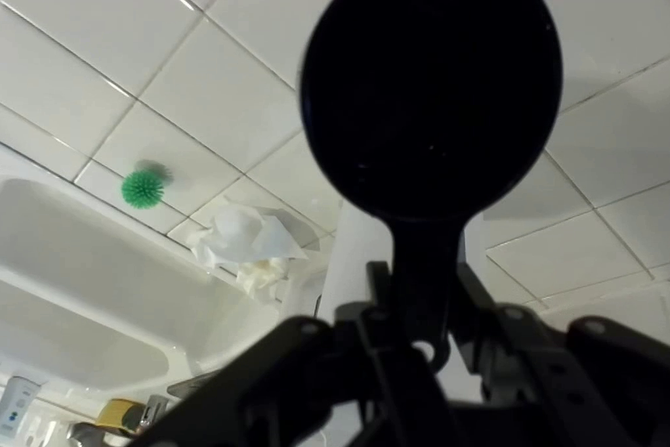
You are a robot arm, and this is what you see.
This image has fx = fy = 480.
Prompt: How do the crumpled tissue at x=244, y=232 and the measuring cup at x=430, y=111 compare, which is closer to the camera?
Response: The measuring cup.

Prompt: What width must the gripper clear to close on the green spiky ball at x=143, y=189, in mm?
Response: Approximately 38 mm.

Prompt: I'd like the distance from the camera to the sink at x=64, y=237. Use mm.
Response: Approximately 748 mm.

